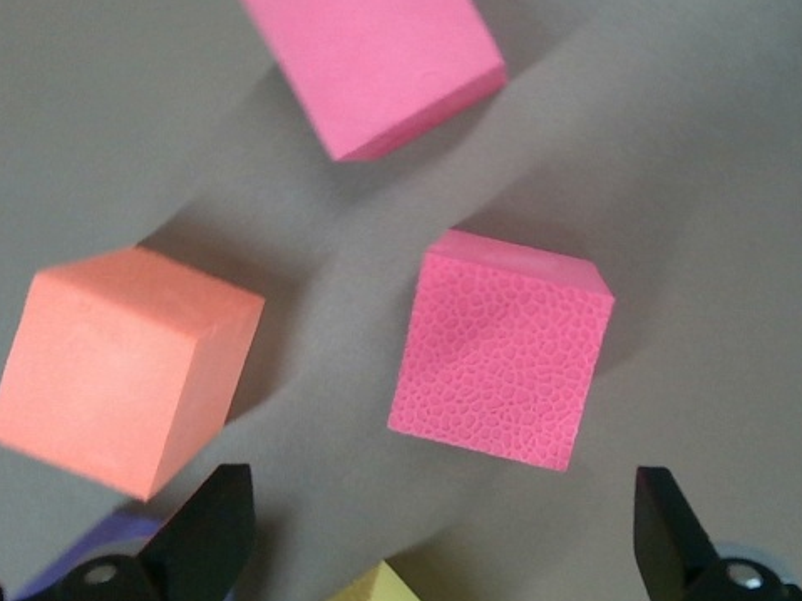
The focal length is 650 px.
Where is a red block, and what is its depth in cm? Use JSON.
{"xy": [131, 342], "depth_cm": 21.3}
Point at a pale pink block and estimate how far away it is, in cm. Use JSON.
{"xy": [365, 15], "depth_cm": 19.0}
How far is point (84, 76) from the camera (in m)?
0.258
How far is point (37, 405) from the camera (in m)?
0.218
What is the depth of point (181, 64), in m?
0.255
